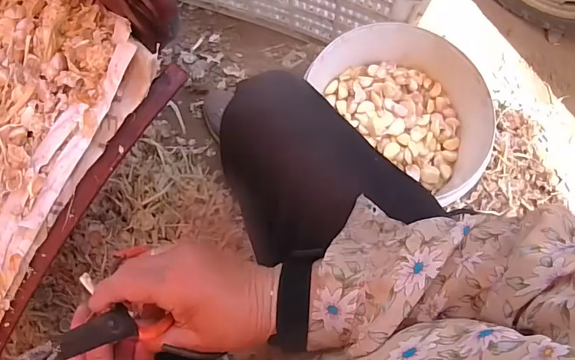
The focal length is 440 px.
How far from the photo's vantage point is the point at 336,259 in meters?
0.281

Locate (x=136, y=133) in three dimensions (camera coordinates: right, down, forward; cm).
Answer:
(-15.4, -5.1, 42.3)

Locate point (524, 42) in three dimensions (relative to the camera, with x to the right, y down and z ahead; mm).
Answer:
(554, -350, 895)

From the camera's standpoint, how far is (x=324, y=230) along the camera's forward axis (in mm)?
356

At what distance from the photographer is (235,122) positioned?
0.401 meters

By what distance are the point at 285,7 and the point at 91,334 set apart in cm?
69.6

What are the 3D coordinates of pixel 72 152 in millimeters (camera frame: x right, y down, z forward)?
(-208, -33, 385)

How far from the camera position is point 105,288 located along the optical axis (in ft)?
0.828

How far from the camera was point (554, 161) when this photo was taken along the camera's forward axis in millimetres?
816

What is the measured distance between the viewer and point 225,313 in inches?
10.33

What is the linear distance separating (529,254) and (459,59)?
0.448 metres

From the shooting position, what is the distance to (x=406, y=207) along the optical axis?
1.274 ft

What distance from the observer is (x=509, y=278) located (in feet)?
0.706

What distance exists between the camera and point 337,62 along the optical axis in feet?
2.067
